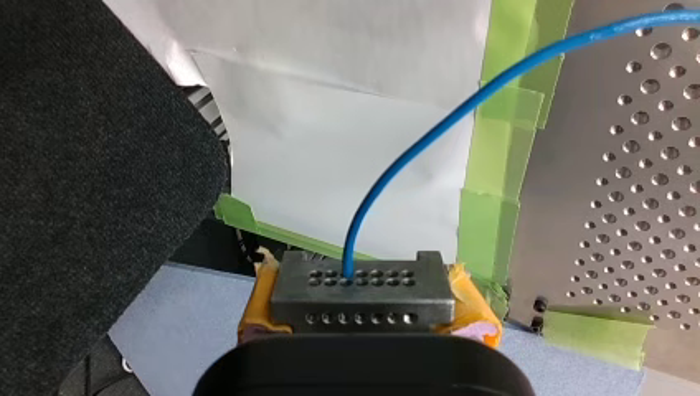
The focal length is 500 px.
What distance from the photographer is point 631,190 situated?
1.027ft

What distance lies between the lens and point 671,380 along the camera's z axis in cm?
42.2

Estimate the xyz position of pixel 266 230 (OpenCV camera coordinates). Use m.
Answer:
(-0.097, 0.021, 0.564)

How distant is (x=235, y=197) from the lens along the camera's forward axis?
1.822ft

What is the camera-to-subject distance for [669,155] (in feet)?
0.944

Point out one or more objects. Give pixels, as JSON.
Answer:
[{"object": "blue cable", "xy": [428, 137]}]

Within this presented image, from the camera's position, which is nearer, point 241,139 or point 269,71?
point 269,71

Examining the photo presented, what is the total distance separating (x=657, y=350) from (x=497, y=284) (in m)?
0.132

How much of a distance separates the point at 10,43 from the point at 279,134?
8.61 inches

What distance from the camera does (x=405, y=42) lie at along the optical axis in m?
0.319

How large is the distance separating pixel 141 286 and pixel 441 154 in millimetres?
296

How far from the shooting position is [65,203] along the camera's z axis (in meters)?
0.406

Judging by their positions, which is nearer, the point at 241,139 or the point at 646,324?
the point at 646,324

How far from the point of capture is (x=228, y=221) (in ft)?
1.931

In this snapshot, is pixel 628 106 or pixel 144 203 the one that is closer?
pixel 628 106

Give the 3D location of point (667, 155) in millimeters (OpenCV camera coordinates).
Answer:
(182, -32, 288)

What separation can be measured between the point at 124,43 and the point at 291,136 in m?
0.172

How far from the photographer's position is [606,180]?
321mm
